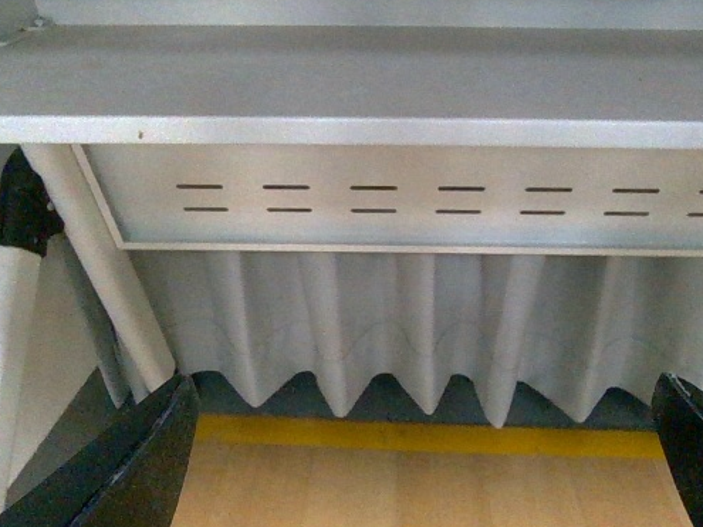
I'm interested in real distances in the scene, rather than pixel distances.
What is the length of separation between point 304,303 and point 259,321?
0.209 feet

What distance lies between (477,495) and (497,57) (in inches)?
21.42

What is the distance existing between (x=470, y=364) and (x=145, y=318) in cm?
41.7

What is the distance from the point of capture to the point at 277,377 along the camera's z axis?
79.5cm

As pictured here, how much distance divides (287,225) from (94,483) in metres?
0.551

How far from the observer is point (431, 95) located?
387 mm

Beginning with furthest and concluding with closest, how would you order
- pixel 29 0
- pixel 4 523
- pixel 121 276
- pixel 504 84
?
pixel 121 276, pixel 29 0, pixel 504 84, pixel 4 523

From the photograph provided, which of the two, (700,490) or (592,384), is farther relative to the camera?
(592,384)

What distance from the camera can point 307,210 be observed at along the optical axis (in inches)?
23.86

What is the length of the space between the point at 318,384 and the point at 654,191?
471 mm

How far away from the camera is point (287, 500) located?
73.1cm

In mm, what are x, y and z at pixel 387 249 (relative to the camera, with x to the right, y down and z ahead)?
(40, -16, 631)

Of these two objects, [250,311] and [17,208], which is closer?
[17,208]

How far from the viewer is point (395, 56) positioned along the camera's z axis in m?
0.468

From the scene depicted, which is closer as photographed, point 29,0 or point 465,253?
point 29,0

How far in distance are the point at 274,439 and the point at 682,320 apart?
56.0 cm

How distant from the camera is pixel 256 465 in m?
0.780

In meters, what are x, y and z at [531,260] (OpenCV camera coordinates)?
(0.203, -0.003, 0.633)

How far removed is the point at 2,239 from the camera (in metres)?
0.507

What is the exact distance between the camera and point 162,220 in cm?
61.2

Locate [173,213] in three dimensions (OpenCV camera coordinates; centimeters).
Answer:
(-18.8, -5.3, 60.5)

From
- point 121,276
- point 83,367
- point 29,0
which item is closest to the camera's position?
point 29,0

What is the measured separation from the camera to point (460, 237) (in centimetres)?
62.1
